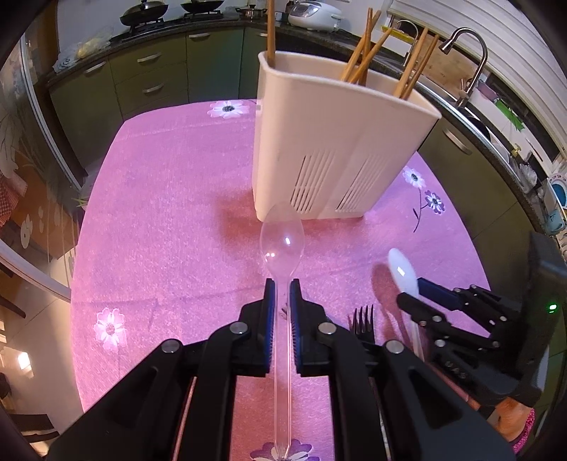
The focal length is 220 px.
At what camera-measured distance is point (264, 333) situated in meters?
0.078

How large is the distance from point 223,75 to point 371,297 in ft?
5.275

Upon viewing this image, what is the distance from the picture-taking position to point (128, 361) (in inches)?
5.29

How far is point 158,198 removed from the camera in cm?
22.4

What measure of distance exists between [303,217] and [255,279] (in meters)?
0.084

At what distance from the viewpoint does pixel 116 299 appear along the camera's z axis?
0.160 meters

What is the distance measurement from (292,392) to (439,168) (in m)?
0.829

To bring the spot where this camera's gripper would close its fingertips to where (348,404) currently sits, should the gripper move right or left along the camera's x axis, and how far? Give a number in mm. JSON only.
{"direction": "right", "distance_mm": 19}

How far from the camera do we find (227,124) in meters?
0.312

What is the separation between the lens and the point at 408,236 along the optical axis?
0.835 feet

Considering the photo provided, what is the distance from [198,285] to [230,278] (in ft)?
0.102

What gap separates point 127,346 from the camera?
0.141 m

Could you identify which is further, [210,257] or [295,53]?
[210,257]

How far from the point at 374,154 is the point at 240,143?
0.199 m

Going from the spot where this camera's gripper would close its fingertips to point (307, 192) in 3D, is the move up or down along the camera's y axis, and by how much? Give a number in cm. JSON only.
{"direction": "up", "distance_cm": 7.0}

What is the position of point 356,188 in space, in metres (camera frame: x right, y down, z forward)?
(0.072, -0.042, 0.196)

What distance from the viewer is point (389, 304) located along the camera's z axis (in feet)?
0.668

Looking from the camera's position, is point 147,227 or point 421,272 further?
point 421,272

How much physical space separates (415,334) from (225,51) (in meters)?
1.634

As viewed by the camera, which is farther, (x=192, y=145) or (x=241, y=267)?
(x=192, y=145)

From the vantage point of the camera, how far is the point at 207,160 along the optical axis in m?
0.264

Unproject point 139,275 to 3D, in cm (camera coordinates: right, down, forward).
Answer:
(-13.9, 4.2, 17.8)

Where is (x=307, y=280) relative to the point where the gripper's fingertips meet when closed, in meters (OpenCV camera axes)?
(0.025, 0.011, 0.074)

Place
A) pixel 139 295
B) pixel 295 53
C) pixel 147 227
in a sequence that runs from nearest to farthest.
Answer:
pixel 295 53 < pixel 139 295 < pixel 147 227

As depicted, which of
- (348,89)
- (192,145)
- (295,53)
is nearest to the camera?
(348,89)

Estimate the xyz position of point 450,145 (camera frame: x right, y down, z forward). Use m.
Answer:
(0.586, -0.300, 0.539)

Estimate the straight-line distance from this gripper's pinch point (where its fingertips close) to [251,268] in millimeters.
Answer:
77
